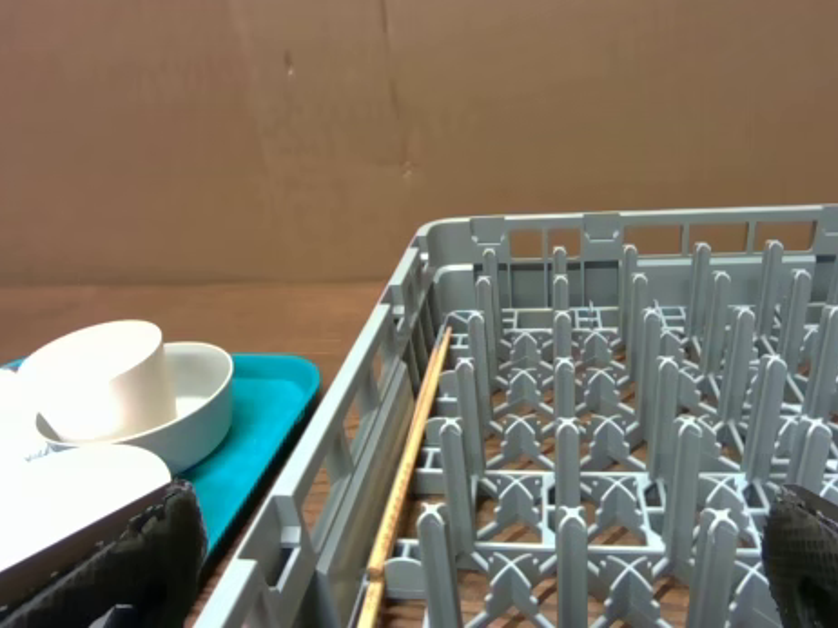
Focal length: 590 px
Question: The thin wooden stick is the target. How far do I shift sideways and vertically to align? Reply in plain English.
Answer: Getting the TCP in line with the thin wooden stick takes 1.8in left and 5.9in down.

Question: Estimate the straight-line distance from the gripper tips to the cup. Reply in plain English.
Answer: From the fingertips, the distance to the cup comes to 12.6in.

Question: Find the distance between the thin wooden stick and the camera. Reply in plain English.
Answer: The depth of the thin wooden stick is 11.2in.

